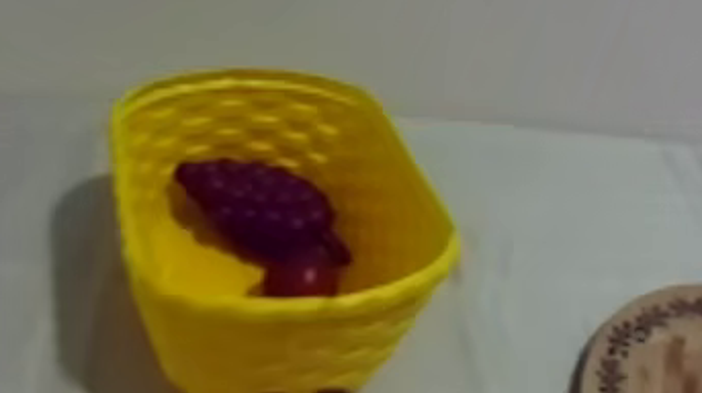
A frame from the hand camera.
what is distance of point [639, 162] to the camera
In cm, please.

74.2cm.

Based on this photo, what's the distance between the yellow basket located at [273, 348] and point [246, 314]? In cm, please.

3.1cm.

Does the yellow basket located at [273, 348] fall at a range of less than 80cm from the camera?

Yes.

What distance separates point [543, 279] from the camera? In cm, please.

58.8cm.

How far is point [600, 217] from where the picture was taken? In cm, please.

66.0cm.

